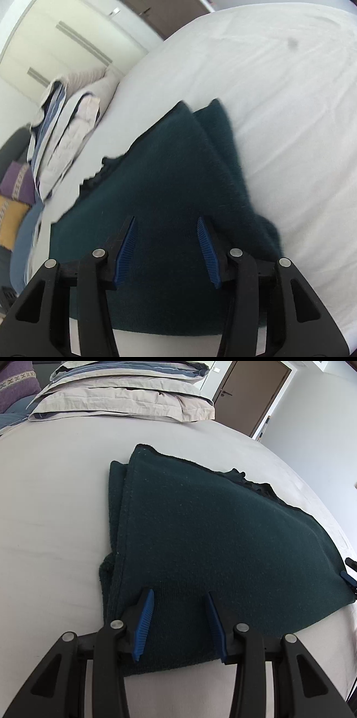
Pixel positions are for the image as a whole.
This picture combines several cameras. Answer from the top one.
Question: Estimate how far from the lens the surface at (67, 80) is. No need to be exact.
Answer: Approximately 59 cm.

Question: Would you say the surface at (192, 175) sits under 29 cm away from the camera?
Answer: Yep.

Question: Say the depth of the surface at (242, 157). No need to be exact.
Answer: Approximately 15 cm.

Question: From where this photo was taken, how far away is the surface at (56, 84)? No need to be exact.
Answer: Approximately 57 cm.

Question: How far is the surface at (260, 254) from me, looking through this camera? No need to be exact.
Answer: Approximately 9 cm.

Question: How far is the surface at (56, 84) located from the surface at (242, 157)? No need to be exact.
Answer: Approximately 89 cm.

